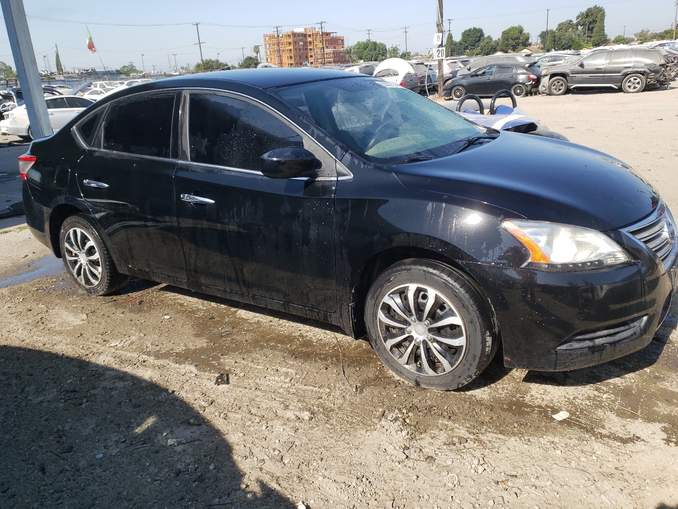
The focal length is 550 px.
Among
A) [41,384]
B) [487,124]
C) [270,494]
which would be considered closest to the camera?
[270,494]

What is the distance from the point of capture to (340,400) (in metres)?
3.08

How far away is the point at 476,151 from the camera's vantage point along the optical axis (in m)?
3.40

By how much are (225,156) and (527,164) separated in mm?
1833

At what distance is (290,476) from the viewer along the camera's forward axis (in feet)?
8.23

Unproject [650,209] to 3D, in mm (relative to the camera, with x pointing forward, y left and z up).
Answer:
(2973, -1678, 244)

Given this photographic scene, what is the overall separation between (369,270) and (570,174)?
1.23 metres

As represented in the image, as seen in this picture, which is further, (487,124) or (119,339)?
(487,124)

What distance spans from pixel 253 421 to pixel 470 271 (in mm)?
1376

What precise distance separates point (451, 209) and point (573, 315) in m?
0.76

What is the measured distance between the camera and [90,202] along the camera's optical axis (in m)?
4.29

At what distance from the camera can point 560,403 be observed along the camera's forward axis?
9.55 ft

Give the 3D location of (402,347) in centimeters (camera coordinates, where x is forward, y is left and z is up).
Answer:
(310, -35, -52)

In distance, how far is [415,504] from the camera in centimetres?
230

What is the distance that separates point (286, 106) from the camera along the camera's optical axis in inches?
130

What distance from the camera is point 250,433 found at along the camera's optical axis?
9.30 feet

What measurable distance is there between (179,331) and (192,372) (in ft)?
2.20

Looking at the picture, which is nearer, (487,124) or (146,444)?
(146,444)

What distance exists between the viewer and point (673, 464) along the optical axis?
7.89 ft

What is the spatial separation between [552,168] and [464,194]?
2.26 ft

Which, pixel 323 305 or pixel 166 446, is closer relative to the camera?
pixel 166 446

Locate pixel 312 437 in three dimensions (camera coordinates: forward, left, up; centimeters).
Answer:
(277, 13, -91)

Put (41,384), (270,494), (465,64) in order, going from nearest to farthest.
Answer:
(270,494), (41,384), (465,64)
